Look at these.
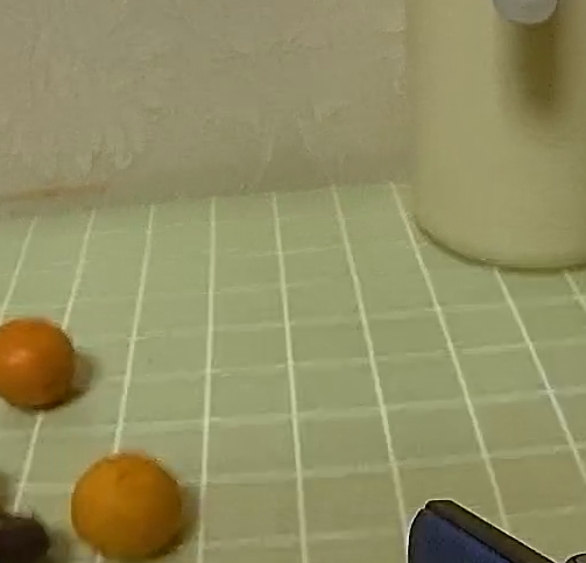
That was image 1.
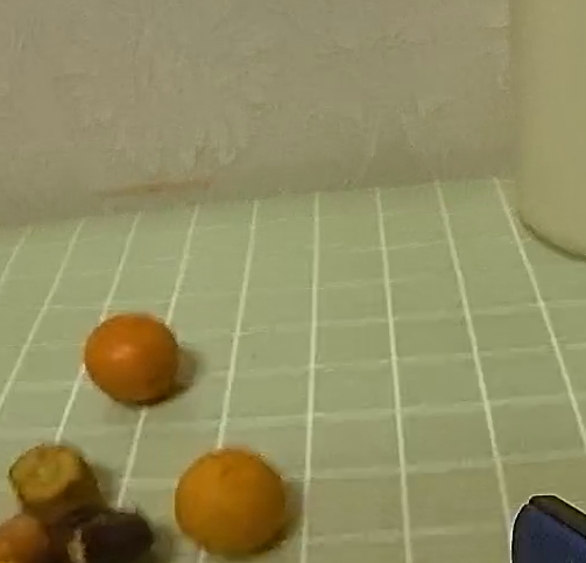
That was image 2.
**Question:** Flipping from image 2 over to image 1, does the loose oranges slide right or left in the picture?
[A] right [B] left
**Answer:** [B] left

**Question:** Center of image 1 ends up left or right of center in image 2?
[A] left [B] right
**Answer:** [B] right

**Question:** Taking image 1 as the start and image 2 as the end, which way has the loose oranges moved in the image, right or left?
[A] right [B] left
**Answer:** [A] right

